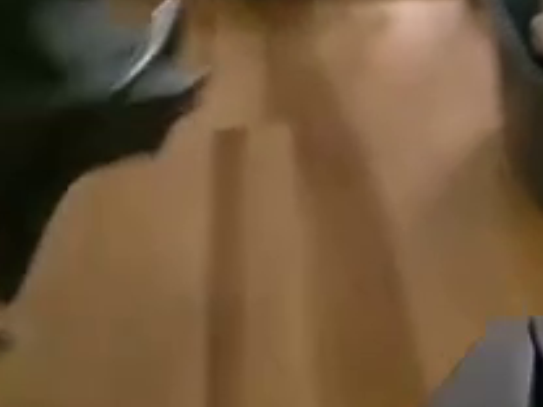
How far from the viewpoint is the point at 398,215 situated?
423 millimetres

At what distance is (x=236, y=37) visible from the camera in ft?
1.971

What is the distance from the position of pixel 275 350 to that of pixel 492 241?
12.0 cm

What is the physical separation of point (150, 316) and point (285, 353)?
64mm

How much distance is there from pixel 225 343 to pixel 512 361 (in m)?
0.286

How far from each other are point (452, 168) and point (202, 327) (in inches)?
6.49

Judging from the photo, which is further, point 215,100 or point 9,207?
point 215,100

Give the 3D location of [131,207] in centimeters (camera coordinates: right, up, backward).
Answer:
(-6.7, -0.2, -45.0)

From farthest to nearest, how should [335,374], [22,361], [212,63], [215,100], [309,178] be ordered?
1. [212,63]
2. [215,100]
3. [309,178]
4. [22,361]
5. [335,374]

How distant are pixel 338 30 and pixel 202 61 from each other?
0.098 metres

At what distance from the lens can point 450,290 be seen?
0.375 m

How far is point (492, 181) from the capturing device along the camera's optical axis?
440 mm

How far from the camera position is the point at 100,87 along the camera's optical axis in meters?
0.289

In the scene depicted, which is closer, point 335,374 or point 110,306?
point 335,374

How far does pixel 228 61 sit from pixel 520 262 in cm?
26.4

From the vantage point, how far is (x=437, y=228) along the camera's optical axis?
16.23 inches

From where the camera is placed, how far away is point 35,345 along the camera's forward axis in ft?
1.237

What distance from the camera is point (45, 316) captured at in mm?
390

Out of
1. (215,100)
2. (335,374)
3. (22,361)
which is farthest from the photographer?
(215,100)

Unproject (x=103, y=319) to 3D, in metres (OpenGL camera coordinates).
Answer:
(-0.069, -0.050, -0.386)

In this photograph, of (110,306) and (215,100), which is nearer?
(110,306)

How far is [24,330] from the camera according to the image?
385mm

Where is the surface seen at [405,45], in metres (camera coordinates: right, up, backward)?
(0.093, 0.108, -0.575)
